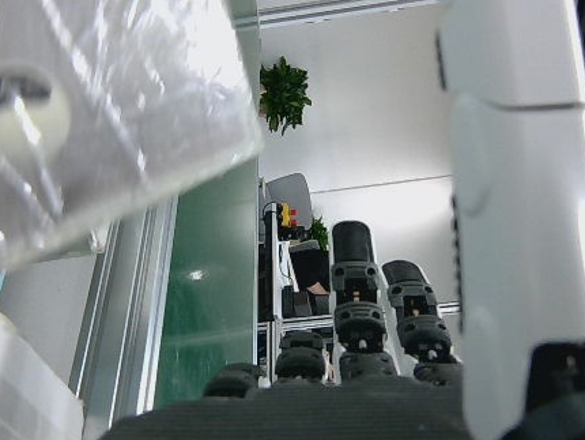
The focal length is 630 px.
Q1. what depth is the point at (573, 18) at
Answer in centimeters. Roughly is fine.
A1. 10 centimeters, roughly.

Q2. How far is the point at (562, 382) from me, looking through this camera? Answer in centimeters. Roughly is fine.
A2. Somewhere near 9 centimeters.

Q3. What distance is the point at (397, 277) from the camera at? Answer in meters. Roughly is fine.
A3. 0.26 meters.

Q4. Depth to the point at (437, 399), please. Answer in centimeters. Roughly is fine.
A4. About 11 centimeters from the camera.

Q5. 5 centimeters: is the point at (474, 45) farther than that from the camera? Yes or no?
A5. yes

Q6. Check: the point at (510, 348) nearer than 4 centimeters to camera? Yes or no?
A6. no

